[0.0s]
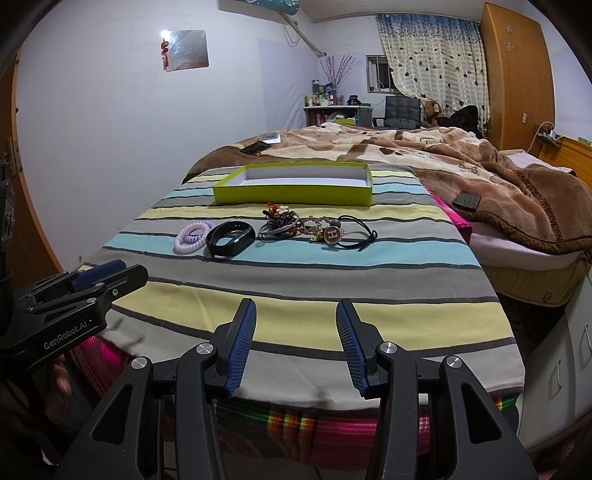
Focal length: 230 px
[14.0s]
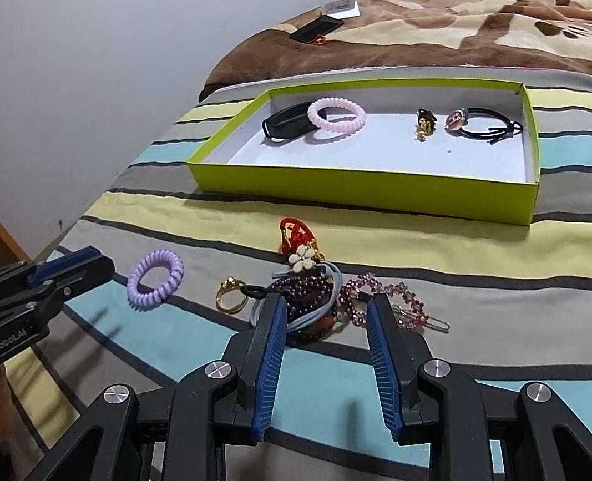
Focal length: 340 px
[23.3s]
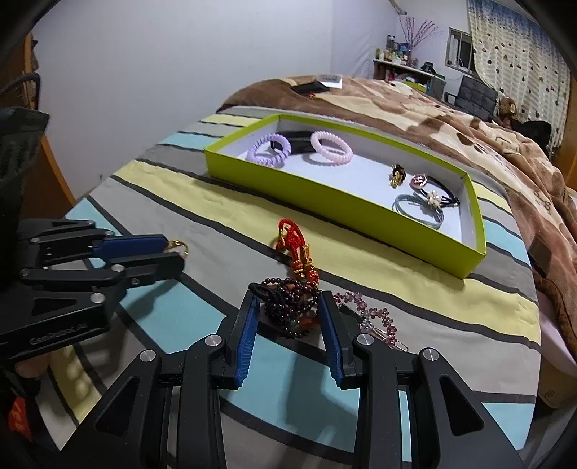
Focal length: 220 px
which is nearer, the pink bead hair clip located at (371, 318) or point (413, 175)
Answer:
The pink bead hair clip located at (371, 318)
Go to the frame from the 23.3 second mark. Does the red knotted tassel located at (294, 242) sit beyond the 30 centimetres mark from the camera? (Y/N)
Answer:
N
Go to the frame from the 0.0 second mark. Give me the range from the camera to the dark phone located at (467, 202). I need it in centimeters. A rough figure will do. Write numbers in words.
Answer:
Fifty-one centimetres
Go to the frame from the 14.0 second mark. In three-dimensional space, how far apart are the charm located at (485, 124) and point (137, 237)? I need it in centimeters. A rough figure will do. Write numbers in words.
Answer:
Thirty-three centimetres
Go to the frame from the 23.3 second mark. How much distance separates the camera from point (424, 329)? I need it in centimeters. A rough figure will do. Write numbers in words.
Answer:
Twelve centimetres
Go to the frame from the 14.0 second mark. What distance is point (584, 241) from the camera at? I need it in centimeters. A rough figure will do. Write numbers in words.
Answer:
Fifteen centimetres
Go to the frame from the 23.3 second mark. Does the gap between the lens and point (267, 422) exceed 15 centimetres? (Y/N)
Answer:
N
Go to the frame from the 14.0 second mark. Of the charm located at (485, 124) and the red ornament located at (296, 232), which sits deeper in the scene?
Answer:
The charm
